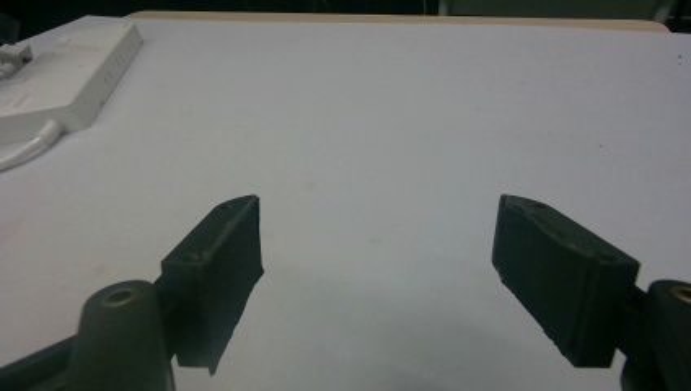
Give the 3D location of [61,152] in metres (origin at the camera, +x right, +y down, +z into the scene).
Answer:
(-0.227, -0.034, 0.281)

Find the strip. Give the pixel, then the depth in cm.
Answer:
(66, 69), 35.7 cm

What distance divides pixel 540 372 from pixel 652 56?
0.292 meters

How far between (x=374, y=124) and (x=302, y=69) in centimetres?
12.9

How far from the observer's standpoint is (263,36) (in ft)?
1.416

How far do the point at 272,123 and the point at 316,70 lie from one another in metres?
0.092

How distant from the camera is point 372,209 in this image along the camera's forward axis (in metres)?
0.195

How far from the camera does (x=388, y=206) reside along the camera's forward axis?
19.6 centimetres

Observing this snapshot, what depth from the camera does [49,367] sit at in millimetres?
56

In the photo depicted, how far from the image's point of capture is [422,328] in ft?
0.472

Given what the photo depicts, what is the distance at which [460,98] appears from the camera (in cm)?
26.8

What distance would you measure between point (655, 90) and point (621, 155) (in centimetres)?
8.9

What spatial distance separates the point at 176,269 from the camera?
0.065 metres

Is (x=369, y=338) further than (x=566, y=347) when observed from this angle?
Yes

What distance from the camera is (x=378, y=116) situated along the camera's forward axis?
0.263 meters

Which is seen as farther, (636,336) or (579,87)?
(579,87)

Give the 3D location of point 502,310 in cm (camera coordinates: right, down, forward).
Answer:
(6.5, 4.8, 14.6)

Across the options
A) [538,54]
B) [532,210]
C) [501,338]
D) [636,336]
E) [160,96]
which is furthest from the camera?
[160,96]
